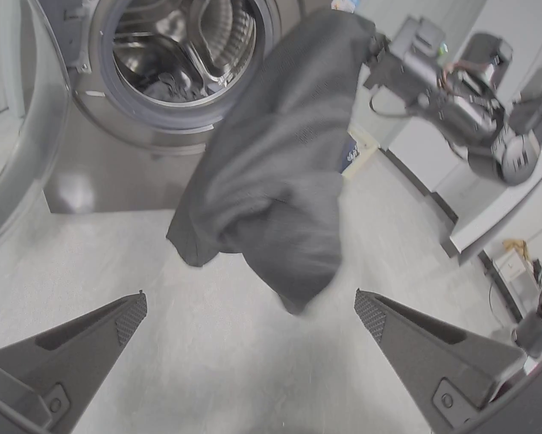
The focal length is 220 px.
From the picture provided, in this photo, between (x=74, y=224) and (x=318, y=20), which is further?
(x=74, y=224)

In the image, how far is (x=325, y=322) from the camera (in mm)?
666

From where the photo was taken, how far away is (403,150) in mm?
2188

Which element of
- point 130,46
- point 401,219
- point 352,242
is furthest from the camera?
point 401,219

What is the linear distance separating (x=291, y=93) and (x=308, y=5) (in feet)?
1.14

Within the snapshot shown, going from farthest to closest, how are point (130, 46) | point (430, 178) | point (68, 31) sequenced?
1. point (430, 178)
2. point (130, 46)
3. point (68, 31)

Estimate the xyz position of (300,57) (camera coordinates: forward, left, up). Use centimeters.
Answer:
(15.5, -2.8, 13.2)

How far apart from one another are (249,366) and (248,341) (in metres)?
0.06

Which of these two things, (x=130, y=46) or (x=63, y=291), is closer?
(x=63, y=291)

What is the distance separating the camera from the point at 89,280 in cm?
40.7

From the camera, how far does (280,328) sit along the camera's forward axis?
0.59 m

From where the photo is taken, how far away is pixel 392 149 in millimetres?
2271

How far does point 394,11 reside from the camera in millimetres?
885

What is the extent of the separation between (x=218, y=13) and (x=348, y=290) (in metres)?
1.01

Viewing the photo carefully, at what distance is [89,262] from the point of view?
0.43m

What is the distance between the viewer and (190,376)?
1.350 feet

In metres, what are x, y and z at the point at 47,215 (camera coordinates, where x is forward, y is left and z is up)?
(0.412, 0.581, -0.020)

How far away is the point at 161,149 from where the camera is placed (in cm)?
43.6

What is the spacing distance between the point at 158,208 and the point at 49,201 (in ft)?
0.96

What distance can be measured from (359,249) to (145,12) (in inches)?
45.70

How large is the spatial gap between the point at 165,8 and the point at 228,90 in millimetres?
299

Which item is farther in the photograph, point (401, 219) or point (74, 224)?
point (401, 219)

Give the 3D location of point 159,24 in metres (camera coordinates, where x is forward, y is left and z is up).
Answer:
(0.404, 0.288, 0.506)
